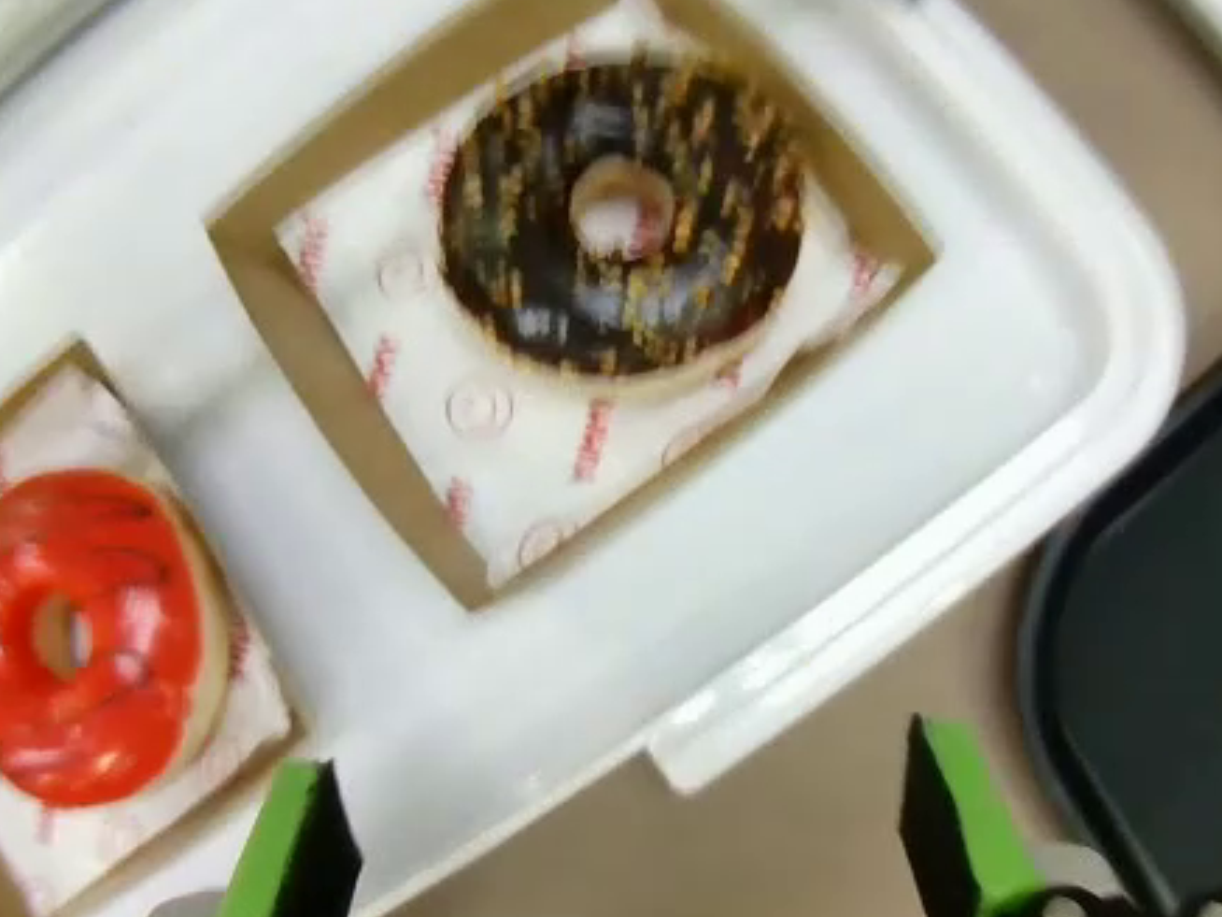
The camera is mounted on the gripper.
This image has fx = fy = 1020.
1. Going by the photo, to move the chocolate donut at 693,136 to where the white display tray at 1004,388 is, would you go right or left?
right
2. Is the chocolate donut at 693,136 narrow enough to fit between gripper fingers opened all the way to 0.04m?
no
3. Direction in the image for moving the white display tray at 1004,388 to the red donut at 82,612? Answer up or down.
down
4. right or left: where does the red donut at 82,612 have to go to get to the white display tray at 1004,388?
right
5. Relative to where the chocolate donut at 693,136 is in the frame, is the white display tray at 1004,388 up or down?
down
